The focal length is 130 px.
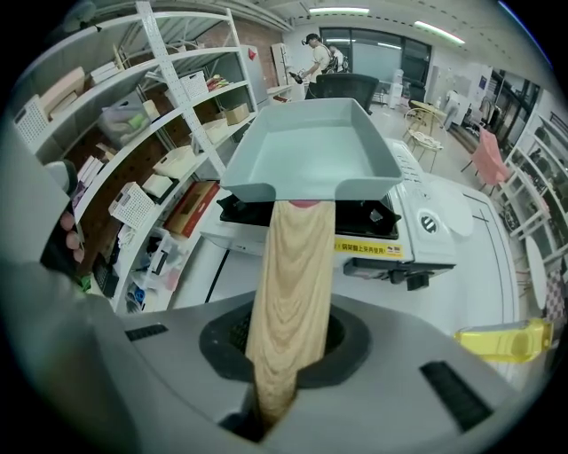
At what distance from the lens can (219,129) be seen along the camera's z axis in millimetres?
998

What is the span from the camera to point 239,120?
1.225m

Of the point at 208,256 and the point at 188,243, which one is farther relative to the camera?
the point at 208,256

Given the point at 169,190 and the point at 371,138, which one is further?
the point at 169,190

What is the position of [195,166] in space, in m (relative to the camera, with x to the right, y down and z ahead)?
(-0.740, -0.458, 0.899)

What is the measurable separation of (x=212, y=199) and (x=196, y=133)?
64.7 centimetres

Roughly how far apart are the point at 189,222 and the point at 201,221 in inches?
4.74

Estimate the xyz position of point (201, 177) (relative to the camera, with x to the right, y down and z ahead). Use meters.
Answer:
(-1.088, -0.570, 1.453)

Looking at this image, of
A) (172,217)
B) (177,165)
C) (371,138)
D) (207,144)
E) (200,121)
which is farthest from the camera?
(200,121)

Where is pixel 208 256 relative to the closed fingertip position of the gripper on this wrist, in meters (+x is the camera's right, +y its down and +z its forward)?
(-0.762, 0.268, 1.049)

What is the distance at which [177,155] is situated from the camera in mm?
866

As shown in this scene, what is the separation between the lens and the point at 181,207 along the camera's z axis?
1.151 m

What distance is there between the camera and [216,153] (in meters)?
1.078

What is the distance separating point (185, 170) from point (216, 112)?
58.25 inches

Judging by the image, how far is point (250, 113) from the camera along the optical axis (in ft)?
4.570

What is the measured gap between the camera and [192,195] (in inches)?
47.98

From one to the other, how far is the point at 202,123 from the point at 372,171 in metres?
2.203

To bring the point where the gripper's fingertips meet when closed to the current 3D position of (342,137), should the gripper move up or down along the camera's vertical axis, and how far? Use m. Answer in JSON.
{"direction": "up", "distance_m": 0.177}

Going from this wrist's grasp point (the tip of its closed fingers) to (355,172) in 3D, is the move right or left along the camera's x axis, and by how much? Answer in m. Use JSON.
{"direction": "right", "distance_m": 0.085}

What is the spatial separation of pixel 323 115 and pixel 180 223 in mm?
1359

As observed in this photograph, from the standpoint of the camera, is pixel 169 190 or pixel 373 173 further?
pixel 169 190

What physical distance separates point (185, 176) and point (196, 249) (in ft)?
2.435

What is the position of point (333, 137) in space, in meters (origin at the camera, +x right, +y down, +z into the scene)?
(0.066, -0.125, 0.171)

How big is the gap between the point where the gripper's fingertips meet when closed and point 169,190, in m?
1.078

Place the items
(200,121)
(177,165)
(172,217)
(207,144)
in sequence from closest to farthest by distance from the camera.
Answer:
(177,165), (207,144), (172,217), (200,121)

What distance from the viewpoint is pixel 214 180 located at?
4.458ft

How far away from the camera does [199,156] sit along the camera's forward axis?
93.0 centimetres
